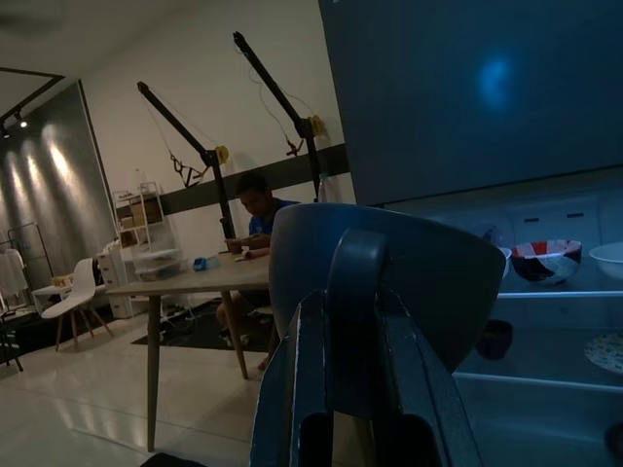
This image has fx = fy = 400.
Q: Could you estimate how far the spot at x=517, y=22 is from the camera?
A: 48.8 centimeters
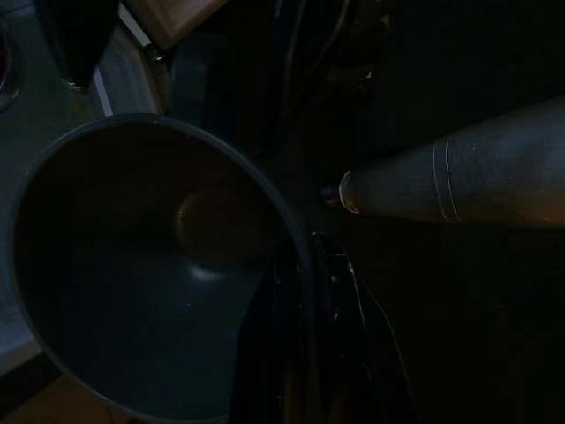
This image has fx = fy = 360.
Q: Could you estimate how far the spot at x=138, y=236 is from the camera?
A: 13.4 centimeters
